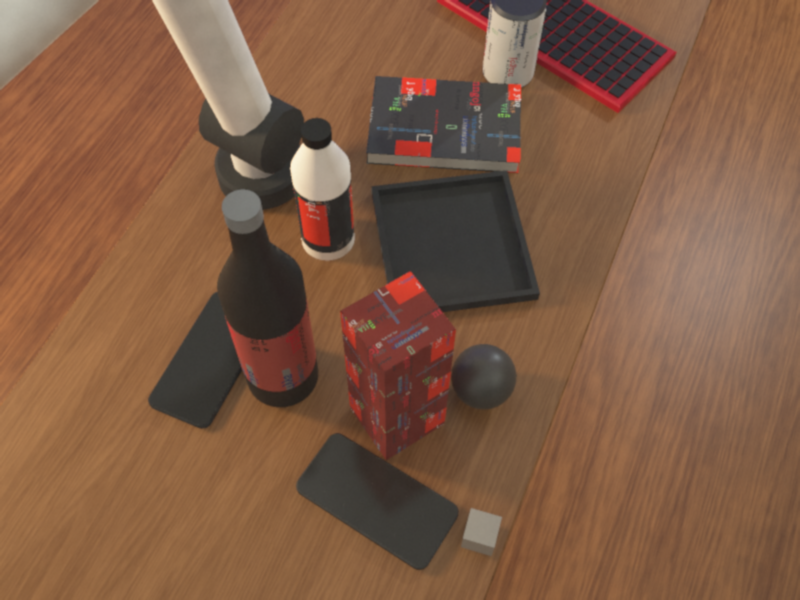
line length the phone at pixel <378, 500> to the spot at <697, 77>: 154.7 cm.
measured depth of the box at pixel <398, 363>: 73.6 cm.
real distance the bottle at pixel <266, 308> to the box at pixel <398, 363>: 12.6 cm.
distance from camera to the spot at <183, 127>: 198.2 cm.
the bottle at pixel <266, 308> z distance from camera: 77.1 cm.
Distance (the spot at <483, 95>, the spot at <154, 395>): 54.1 cm.
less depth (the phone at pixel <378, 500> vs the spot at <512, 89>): The phone at pixel <378, 500>.
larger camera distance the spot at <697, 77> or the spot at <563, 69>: The spot at <697, 77>.
